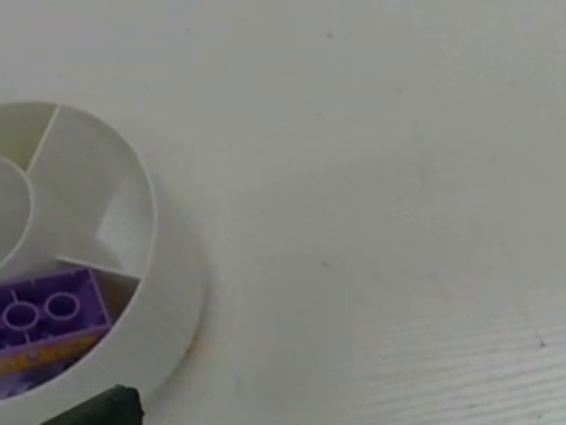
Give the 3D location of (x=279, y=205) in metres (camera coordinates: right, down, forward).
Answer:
(-0.001, -0.003, 0.442)

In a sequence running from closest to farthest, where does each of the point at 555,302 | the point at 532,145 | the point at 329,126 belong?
the point at 555,302 < the point at 532,145 < the point at 329,126

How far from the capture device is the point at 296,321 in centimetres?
40.7

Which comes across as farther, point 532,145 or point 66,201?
point 532,145

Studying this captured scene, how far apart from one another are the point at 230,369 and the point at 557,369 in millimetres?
169

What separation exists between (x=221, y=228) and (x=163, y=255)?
10.1cm

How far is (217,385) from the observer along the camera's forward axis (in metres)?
0.401

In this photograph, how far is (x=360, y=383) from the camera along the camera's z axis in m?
0.385

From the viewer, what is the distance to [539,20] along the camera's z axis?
46.3 cm

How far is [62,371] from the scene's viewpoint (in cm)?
33.1

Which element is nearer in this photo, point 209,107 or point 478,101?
point 478,101

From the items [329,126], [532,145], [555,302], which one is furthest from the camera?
[329,126]

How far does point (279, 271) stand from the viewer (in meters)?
0.423

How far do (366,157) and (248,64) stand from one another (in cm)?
10.2

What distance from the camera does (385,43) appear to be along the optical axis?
47.8 centimetres

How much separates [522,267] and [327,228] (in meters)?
0.109

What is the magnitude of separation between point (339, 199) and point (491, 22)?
0.149 m

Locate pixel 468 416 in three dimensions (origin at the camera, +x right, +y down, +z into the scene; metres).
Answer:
(0.092, 0.101, 0.365)

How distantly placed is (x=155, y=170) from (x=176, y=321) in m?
0.129

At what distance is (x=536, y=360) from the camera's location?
37.0 centimetres

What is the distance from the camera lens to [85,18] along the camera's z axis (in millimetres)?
535

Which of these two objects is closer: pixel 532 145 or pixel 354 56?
pixel 532 145

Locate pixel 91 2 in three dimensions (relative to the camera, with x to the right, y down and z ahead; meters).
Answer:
(-0.123, -0.136, 0.540)
